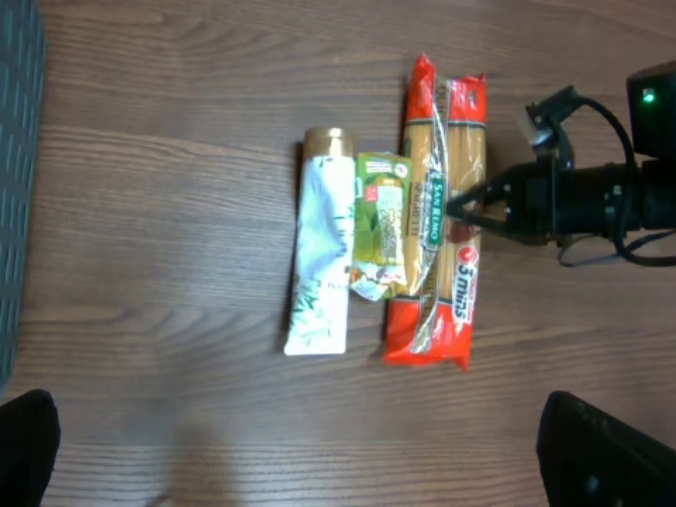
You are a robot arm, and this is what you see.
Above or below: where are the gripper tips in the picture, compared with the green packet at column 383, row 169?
below

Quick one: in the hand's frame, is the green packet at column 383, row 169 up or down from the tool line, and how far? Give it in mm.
down 46

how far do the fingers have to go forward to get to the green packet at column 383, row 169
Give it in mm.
353

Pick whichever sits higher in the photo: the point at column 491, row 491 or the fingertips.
the fingertips

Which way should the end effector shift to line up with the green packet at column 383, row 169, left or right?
right

